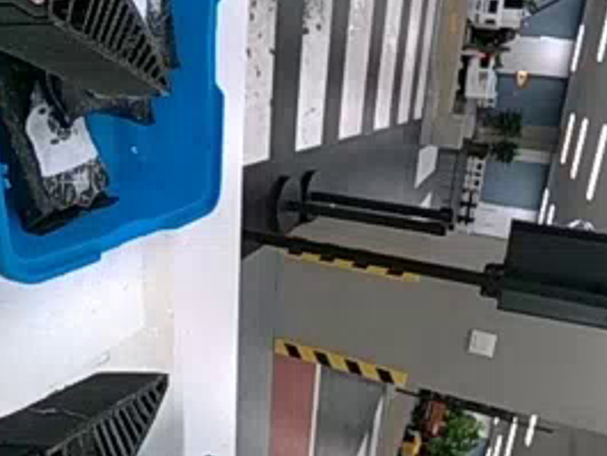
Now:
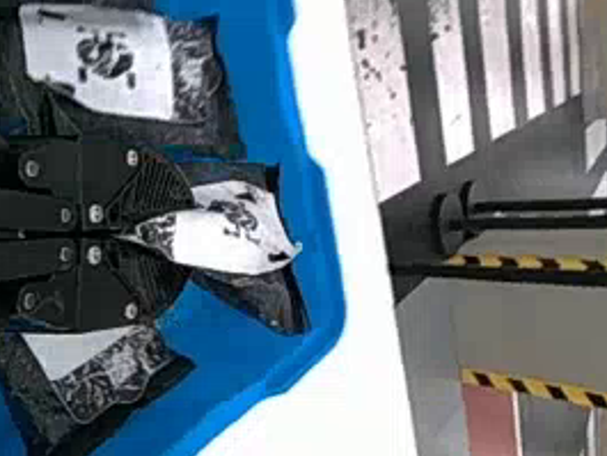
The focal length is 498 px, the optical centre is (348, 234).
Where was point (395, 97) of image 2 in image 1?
[259, 76]
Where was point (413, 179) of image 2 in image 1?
[263, 156]
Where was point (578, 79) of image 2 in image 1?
[421, 105]
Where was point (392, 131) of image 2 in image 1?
[253, 107]
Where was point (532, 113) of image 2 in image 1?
[377, 125]
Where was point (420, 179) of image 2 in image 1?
[268, 158]
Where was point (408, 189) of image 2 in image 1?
[257, 163]
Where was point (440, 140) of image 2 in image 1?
[293, 127]
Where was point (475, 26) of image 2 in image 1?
[343, 33]
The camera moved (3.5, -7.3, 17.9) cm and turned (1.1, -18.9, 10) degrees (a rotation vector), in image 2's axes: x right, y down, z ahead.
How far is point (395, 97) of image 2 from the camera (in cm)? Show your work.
In image 1: (259, 76)
Lens distortion: small
With the camera's turn undone = (259, 76) rotated by (-1.1, 18.9, -10) degrees = (399, 92)
Disparity in y = 92 − 97 = -5 px, too small to triangulate
Depth ≈ 209.5 cm
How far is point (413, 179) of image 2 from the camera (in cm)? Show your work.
In image 1: (263, 156)
Lens distortion: small
With the camera's turn undone = (263, 156) rotated by (-1.1, 18.9, -10) degrees = (417, 168)
Disparity in y = 168 − 179 = -11 px
Pixels from centre = 168 − 234 = -66 px
Depth = (focal length × move down − pixels from centre × move ahead) / disparity = (498 × (-7.3) − (-66) × 17.9) / (-11) = (-3635.4 − (-1181.4)) / (-11) = -2454 / (-11) = 223.1 cm
